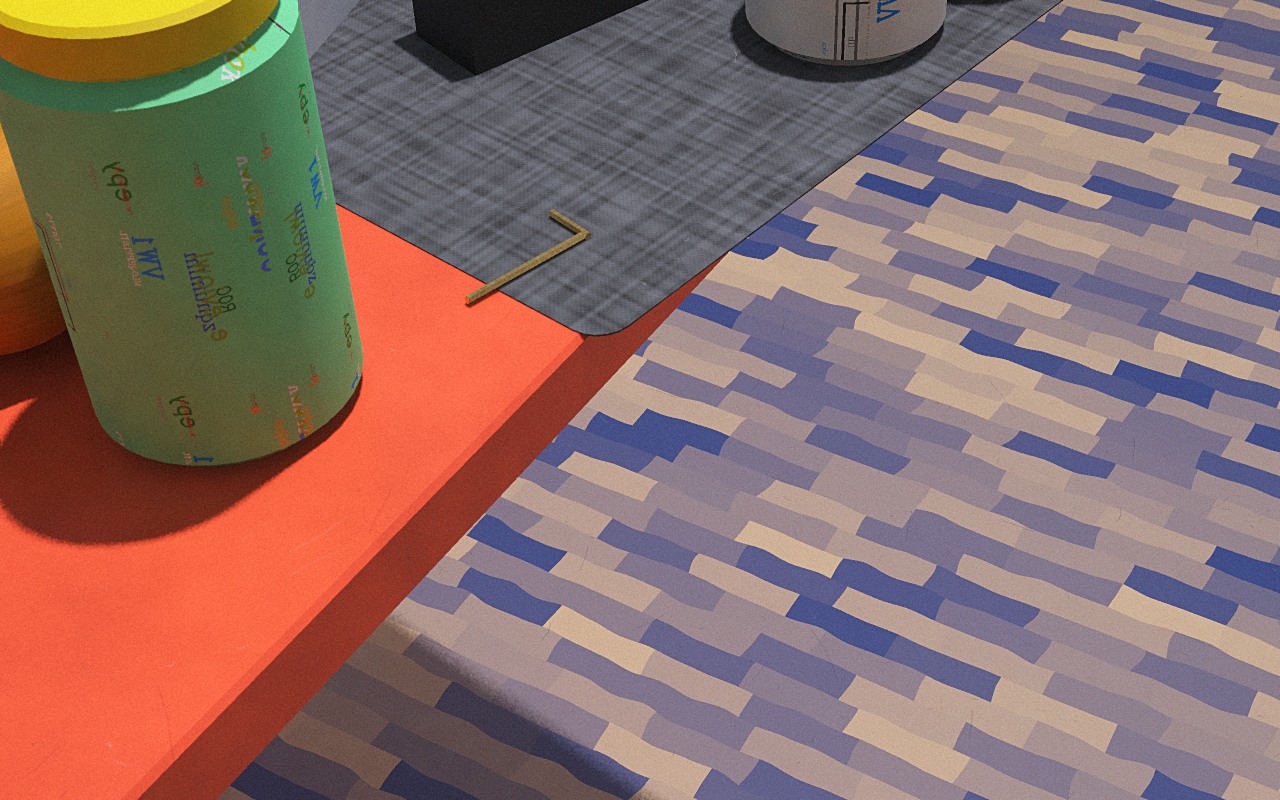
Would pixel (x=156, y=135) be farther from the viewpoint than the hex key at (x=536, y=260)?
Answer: No.
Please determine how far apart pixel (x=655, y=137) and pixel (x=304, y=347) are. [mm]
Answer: 186 mm.
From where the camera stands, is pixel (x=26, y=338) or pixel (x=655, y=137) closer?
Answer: Pixel (x=26, y=338).
